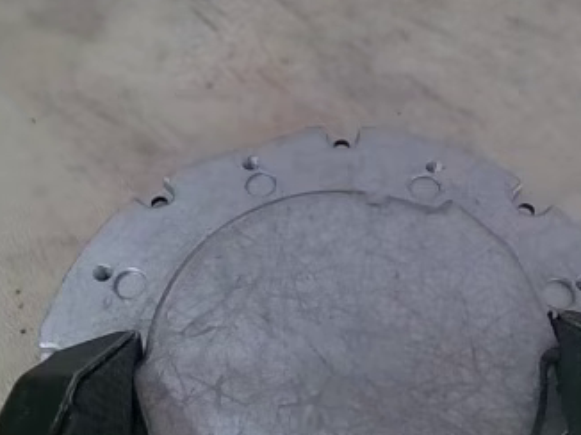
camera-to-lid at pixel <335, 378> distance - 9.6 centimeters.
the spot at <243, 407> z-depth - 9.4 centimeters.
deeper of the spot at <409, 337> and the spot at <425, 98> - The spot at <425, 98>.
the lid at pixel <335, 378> / the spot at <250, 312> distance - 1.6 centimeters.
lens-to-spot at <250, 312> distance - 10.2 centimeters.
range the spot at <409, 337> to the spot at <6, 170> - 11.7 centimeters.
sensor-to-spot at <366, 66> distance - 19.5 centimeters.
the spot at <168, 116> depth value - 18.4 centimeters.
